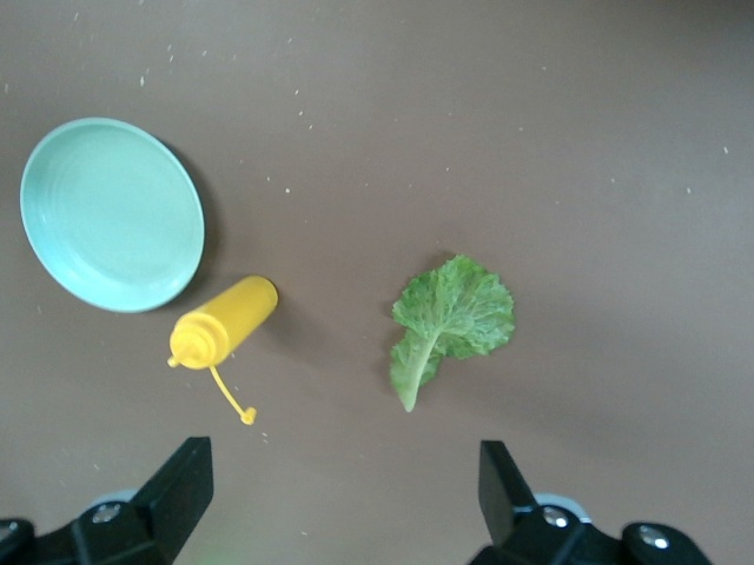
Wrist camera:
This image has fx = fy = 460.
> If a vertical line through the gripper splits the frame and I delete the piece holding the lettuce leaf, is it the left or right piece that gets deleted?
Right.
> Do you disagree or agree: the gripper isn't to the left of the lettuce leaf in the wrist camera image.
Disagree.
> From the wrist camera's view, which side of the yellow squeeze bottle at (205,336) faces toward the gripper: right or left?
Right.
> To get the yellow squeeze bottle at (205,336) closer to the gripper, should someone slide it right or left in the camera image?
Right.
